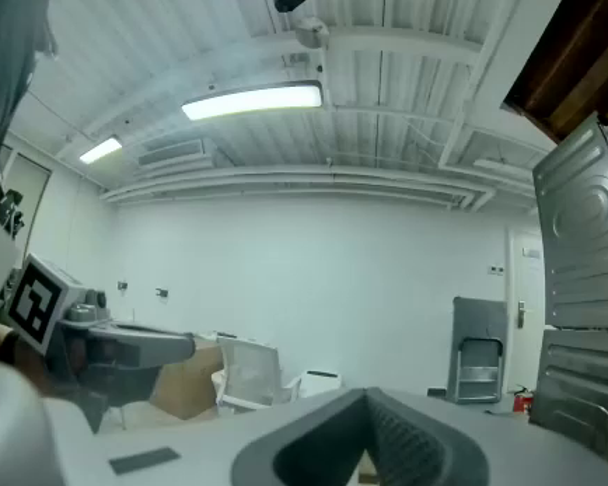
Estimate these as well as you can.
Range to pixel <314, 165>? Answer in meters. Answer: 2.25 m
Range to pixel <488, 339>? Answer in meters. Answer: 1.43 m
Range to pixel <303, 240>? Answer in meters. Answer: 2.53 m
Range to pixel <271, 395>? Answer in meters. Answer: 1.27 m
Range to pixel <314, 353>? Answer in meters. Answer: 2.07 m
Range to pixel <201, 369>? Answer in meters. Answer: 1.80 m
